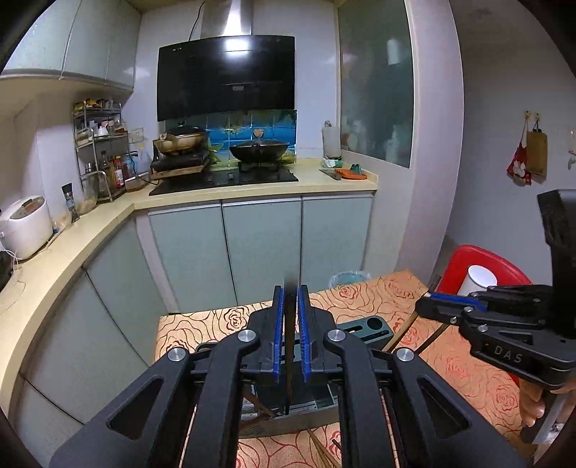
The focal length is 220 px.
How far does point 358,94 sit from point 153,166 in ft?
3.921

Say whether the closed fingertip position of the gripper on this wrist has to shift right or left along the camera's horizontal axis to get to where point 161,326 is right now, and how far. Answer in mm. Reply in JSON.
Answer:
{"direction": "left", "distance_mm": 275}

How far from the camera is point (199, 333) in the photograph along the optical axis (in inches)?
15.56

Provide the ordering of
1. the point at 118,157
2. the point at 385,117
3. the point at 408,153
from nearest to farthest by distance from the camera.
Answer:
the point at 408,153, the point at 385,117, the point at 118,157

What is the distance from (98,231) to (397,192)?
3.980 ft

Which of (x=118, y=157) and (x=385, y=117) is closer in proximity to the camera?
(x=385, y=117)

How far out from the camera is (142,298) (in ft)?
2.829

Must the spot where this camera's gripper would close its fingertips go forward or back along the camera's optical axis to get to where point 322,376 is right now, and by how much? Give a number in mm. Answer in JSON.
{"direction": "back", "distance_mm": 67}

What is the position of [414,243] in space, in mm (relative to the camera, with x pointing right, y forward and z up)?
(588, 909, -20)

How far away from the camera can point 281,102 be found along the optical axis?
116.0 centimetres

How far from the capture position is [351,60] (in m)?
1.001

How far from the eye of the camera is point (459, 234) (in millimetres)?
1770

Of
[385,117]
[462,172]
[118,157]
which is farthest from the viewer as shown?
[462,172]

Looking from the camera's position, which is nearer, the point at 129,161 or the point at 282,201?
the point at 282,201

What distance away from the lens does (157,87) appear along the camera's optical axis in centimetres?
93.0

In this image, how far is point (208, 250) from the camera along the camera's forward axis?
1.036 m

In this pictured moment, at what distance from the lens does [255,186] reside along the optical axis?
96.0 cm

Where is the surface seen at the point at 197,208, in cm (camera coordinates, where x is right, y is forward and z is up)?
(-40.2, 92.4, 13.5)

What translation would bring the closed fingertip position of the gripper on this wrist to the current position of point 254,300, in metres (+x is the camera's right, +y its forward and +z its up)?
(-0.189, 1.110, -0.320)

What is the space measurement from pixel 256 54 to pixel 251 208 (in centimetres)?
96.3

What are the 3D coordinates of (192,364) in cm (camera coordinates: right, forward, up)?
(-3.4, 6.5, -4.4)

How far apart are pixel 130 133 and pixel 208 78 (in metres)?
0.647

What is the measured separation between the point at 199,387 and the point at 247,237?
39.15 inches

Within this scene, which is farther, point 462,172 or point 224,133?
point 462,172

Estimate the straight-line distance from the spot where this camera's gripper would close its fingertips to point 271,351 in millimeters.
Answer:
59

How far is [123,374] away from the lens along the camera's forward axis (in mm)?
540

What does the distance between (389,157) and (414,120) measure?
256mm
